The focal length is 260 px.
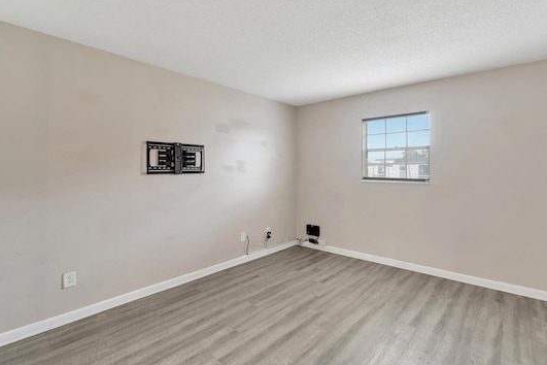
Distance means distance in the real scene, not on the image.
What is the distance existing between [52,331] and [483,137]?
4.70 meters

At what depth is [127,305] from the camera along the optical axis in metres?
2.77

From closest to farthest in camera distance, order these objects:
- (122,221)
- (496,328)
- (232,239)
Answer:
(496,328)
(122,221)
(232,239)

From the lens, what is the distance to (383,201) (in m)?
3.74

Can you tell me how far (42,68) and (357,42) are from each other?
9.07 ft

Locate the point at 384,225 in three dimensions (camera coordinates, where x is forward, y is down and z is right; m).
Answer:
(3.73, 0.63, 1.65)

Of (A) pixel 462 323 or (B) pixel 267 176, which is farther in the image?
(B) pixel 267 176

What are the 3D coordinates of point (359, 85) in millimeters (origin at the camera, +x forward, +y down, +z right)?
(3522, -1343, 1196)

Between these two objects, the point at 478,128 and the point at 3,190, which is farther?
the point at 478,128

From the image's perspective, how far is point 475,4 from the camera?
1.73 meters

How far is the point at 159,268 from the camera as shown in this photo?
3106 mm

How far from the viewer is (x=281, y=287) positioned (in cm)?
307

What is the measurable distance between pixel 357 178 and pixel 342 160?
1.35 feet

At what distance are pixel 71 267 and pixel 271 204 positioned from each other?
2657 mm

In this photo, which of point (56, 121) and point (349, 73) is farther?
point (349, 73)

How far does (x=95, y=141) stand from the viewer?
2.67 m

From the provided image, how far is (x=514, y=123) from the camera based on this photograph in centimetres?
267

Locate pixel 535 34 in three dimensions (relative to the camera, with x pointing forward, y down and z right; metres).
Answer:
(2.06, -1.26, 2.24)

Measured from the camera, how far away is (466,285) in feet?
9.62

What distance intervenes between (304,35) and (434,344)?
2.74 meters

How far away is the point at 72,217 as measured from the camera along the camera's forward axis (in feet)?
8.38

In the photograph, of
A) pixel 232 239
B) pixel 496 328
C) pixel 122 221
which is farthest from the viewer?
pixel 232 239

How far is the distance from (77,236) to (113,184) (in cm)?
56
